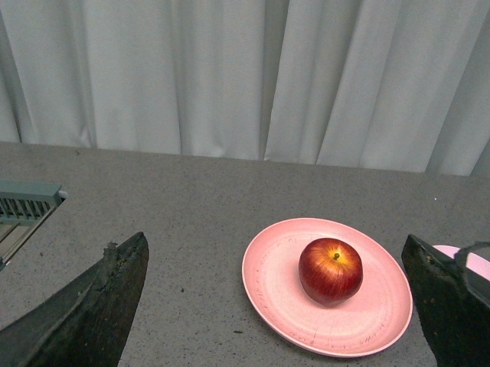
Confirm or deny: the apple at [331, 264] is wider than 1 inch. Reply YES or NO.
YES
